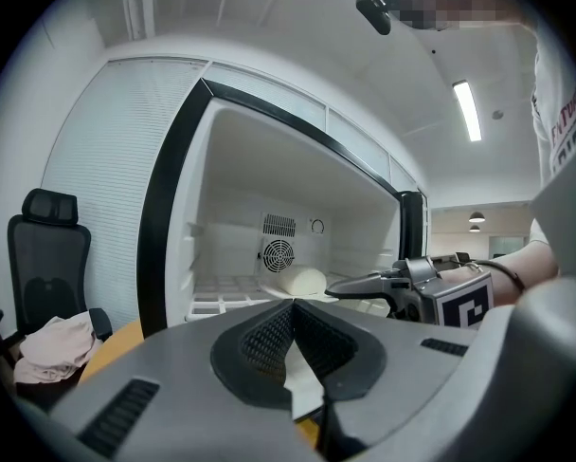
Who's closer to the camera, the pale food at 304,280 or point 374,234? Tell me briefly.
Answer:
The pale food at 304,280 is closer.
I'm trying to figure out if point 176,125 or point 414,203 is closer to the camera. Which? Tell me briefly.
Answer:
That's point 176,125.
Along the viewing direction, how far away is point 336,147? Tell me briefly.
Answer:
Roughly 6.1 inches from the viewpoint.
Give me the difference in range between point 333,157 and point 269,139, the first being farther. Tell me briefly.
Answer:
Around 0.8 inches, I think.
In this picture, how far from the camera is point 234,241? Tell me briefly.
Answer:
Its depth is about 11.6 inches.
